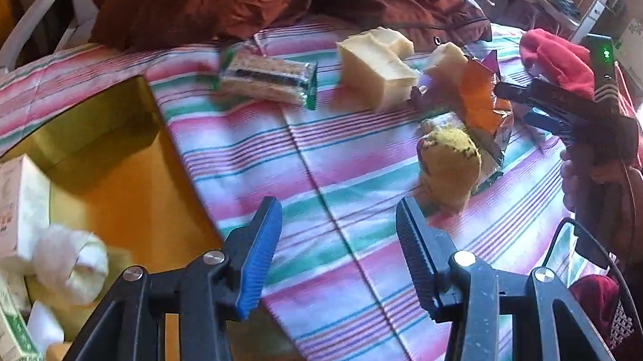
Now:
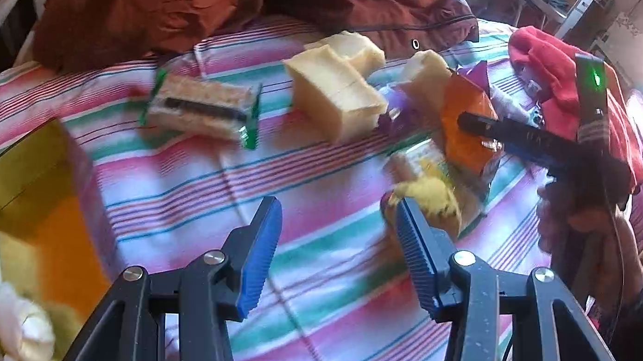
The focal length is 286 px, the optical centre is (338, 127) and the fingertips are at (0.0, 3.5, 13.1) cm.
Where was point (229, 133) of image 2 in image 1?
[293, 97]
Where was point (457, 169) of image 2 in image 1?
[475, 135]
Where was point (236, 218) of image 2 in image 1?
[299, 162]
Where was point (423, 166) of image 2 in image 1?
[448, 128]
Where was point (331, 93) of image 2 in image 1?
[375, 66]
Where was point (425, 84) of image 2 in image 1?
[447, 68]
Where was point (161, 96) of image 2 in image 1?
[233, 68]
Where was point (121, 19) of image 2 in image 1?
[196, 5]
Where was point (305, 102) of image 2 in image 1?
[353, 76]
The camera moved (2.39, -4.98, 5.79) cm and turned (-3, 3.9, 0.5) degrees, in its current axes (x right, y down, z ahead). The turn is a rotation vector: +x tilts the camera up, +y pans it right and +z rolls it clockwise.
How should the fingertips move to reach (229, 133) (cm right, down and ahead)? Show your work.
In image 1: (293, 97)
Lens distortion: small
Without the rotation = (293, 97) rotated by (3, -3.9, -0.5) degrees = (272, 82)
Disparity in y = 82 - 133 = -51 px
Pixels from centre = 82 - 127 = -45 px
Depth = (focal length * move down - pixels from centre * move ahead) / disparity = (286 * (-4.98) - (-45) * 5.79) / (-51) = (-1424.28 - (-260.55)) / (-51) = -1163.73 / (-51) = 22.8 cm
Right of the camera ≈ -9.1 cm
Down from the camera ≈ 0.5 cm
From the fingertips = (right, down, depth) - fingertips = (-9.1, 0.5, 22.8) - (0.0, 3.5, 13.1) = (-9.1, -3.0, 9.7) cm
Between the fingers? no
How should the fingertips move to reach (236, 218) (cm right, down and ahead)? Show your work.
In image 1: (299, 162)
Lens distortion: too large to triangulate
Estimated depth ≈ 19.6 cm
Right of the camera ≈ -7.6 cm
Down from the camera ≈ 6.8 cm
From the fingertips = (right, down, depth) - fingertips = (-7.6, 6.8, 19.6) - (0.0, 3.5, 13.1) = (-7.6, 3.3, 6.5) cm
Between the fingers? no
